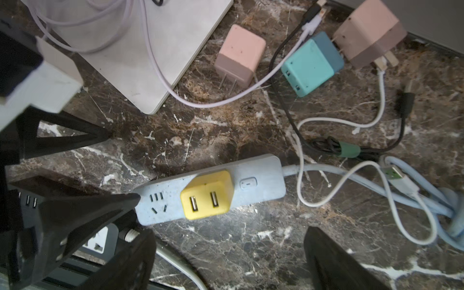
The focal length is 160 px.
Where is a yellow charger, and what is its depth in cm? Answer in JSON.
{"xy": [206, 195], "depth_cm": 13.4}
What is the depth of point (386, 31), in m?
0.141
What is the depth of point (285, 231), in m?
0.207
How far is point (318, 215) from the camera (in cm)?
20.2
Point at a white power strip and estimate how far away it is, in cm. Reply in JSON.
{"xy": [257, 175], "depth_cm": 17.6}
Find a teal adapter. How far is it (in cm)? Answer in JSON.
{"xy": [315, 62], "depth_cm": 16.2}
